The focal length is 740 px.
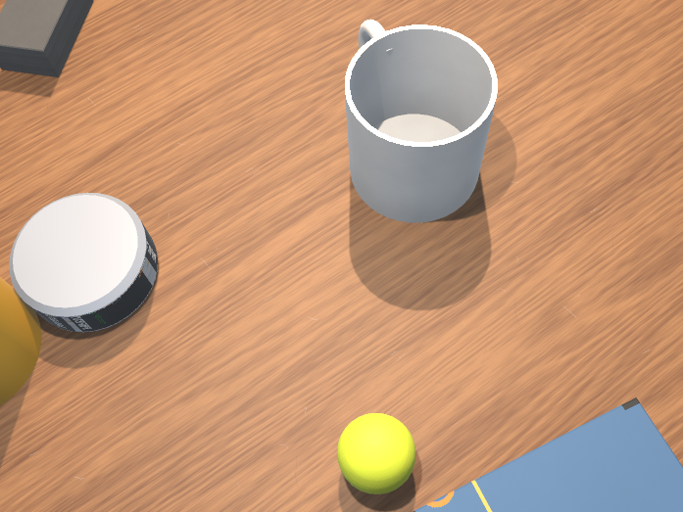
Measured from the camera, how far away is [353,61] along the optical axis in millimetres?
435

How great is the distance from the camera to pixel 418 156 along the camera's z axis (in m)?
0.41

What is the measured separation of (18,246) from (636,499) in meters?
0.37

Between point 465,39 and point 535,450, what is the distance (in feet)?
0.78

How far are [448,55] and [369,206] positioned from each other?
0.11 metres

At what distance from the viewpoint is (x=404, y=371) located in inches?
17.46

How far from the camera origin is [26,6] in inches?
21.53

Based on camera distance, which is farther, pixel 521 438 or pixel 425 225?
pixel 425 225

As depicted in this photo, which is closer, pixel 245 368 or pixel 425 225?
pixel 245 368

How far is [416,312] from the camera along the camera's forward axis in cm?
45.9

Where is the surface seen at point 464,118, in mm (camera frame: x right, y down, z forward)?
(83, -92, 495)

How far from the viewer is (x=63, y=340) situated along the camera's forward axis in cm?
46.2

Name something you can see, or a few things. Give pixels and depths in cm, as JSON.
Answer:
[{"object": "mug", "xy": [417, 106], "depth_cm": 51.1}, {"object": "block", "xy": [39, 22], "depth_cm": 53.9}, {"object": "can", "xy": [83, 262], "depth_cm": 44.6}, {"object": "ball", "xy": [376, 453], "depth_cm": 38.2}]

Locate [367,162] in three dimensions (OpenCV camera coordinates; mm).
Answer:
(16, -56, 445)

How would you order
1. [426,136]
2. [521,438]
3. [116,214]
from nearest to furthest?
[521,438] < [116,214] < [426,136]

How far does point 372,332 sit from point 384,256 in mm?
52

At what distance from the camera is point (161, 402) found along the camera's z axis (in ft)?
1.45

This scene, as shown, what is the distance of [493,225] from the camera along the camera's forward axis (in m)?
0.48
